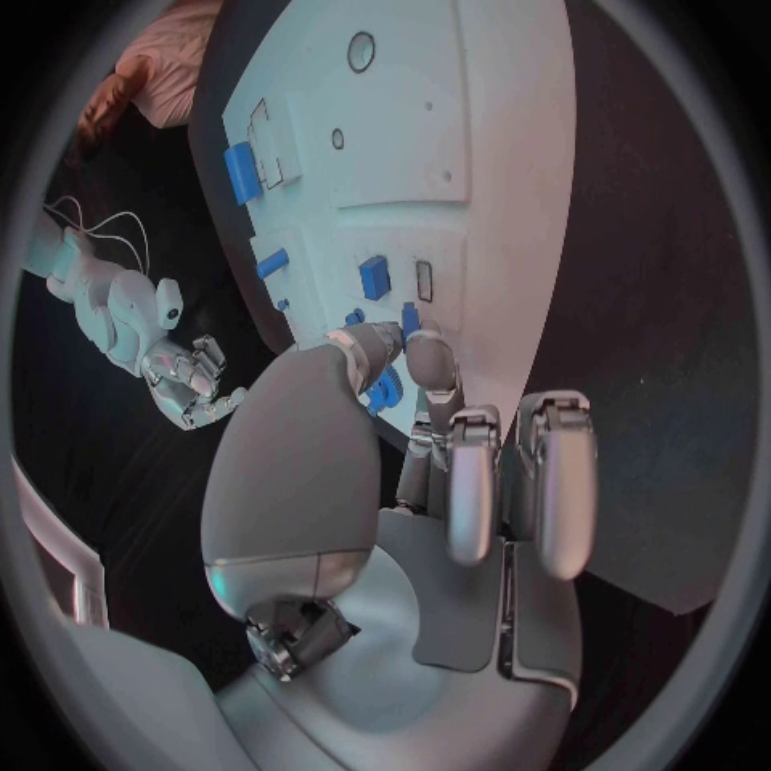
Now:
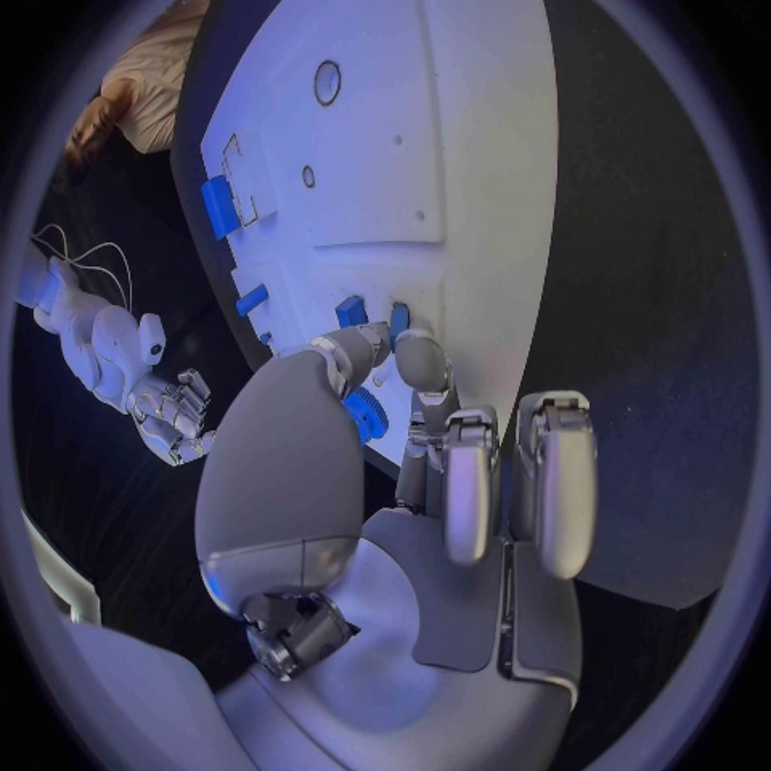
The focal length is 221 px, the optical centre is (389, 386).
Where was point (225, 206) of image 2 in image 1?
[247, 172]
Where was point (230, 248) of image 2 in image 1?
[249, 215]
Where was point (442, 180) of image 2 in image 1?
[468, 145]
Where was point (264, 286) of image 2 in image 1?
[284, 251]
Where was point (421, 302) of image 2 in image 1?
[444, 261]
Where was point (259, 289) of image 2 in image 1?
[279, 254]
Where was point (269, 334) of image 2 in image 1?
[286, 301]
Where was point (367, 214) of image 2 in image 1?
[394, 175]
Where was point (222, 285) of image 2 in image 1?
[238, 254]
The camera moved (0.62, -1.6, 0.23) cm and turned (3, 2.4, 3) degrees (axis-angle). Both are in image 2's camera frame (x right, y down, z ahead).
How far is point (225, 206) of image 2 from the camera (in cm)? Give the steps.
Match in image 1: (247, 172)
Lens distortion: too large to triangulate
Depth by eye ≈ 16.8 cm
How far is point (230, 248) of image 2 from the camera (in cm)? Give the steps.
Match in image 1: (249, 215)
Lens distortion: too large to triangulate
Depth by eye ≈ 24.8 cm
